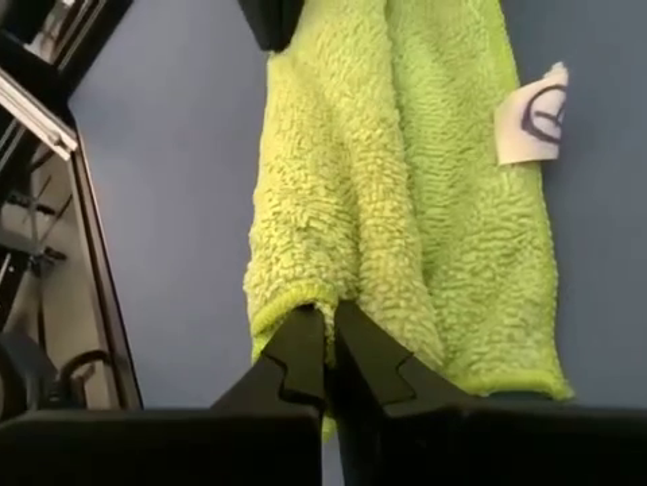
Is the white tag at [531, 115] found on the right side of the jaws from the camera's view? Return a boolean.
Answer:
true
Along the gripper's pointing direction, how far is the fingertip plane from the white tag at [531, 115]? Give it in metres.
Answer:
about 0.036 metres
